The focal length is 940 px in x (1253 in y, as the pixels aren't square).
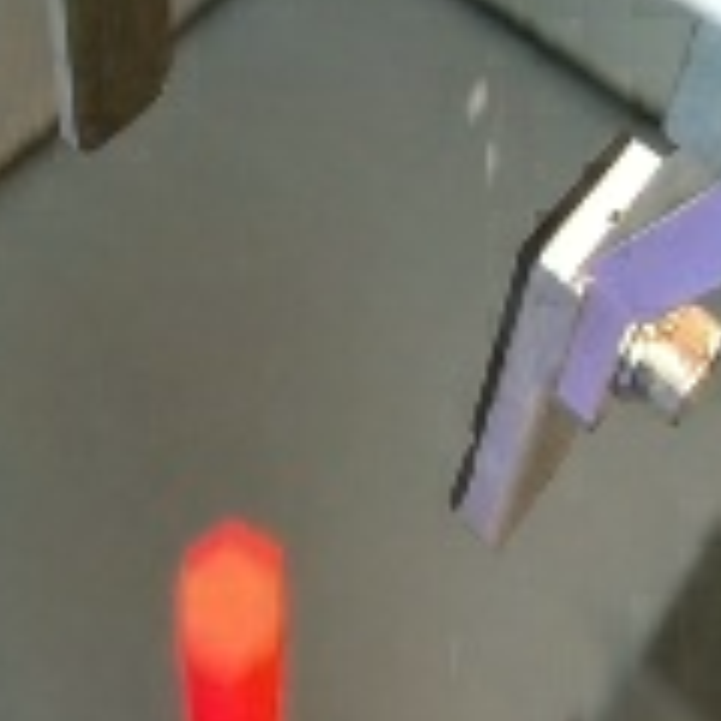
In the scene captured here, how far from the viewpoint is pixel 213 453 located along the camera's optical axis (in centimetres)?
31.7

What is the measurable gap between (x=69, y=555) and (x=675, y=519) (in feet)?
0.654

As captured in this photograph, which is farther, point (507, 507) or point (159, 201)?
point (159, 201)

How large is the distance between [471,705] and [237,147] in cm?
20.1

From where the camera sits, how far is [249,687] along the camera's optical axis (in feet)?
0.595

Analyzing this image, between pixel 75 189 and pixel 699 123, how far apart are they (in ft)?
1.021

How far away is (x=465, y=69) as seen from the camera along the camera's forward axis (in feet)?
1.422

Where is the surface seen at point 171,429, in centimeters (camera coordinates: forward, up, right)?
(32.1, -1.8, -6.6)

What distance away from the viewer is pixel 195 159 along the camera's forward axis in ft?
1.277

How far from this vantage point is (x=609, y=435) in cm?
33.9

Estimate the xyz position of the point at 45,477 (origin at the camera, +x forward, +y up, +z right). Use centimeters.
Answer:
(30.5, -2.9, -10.6)

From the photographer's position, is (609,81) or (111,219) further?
(609,81)

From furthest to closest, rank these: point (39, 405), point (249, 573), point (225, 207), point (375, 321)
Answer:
1. point (225, 207)
2. point (375, 321)
3. point (39, 405)
4. point (249, 573)

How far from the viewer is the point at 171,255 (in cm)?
36.1

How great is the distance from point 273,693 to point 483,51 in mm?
302

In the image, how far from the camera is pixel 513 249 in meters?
0.380

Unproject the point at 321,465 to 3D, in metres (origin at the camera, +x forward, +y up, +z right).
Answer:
(0.320, -0.027, -0.014)

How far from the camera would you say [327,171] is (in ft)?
1.286

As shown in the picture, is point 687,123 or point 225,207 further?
point 225,207

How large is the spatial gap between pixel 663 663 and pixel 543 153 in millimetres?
180

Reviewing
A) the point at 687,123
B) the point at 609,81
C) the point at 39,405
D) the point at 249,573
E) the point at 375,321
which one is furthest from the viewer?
the point at 609,81

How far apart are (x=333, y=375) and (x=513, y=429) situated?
0.709ft

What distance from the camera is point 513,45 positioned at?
0.444 meters
